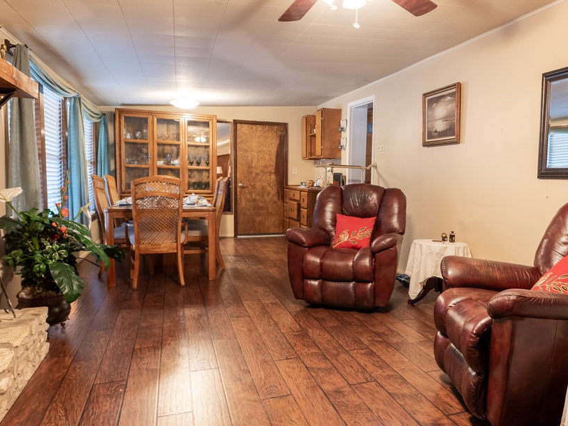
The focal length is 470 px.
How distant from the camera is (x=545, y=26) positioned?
289 centimetres

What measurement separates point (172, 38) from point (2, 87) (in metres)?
1.69

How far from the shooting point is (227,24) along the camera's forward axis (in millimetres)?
3713

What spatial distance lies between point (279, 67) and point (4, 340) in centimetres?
360

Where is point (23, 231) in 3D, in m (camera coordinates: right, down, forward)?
(-1.56, 0.12, 3.30)

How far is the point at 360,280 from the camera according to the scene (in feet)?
12.0

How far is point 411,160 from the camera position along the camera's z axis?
483 centimetres

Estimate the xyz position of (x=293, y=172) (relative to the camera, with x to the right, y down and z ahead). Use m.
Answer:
(0.23, -0.68, 8.21)

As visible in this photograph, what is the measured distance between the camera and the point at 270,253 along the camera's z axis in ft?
21.5

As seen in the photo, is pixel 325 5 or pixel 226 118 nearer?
pixel 325 5

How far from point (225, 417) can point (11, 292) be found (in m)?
2.07

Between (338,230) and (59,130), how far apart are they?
3.89 metres

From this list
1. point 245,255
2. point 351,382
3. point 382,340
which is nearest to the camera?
point 351,382

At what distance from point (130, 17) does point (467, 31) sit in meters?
2.51

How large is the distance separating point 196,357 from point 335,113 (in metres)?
4.93

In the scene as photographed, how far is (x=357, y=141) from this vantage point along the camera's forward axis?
21.8ft

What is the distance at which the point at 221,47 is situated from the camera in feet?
14.5

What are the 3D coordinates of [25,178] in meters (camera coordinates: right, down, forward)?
(-1.79, -0.24, 3.82)

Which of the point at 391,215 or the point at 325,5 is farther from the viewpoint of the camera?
the point at 391,215

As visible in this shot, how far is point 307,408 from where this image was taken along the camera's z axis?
2.22 m

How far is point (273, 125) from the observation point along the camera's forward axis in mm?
8144

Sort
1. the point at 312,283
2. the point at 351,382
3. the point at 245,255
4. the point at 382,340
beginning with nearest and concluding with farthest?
the point at 351,382 → the point at 382,340 → the point at 312,283 → the point at 245,255

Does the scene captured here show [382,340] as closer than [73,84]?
Yes
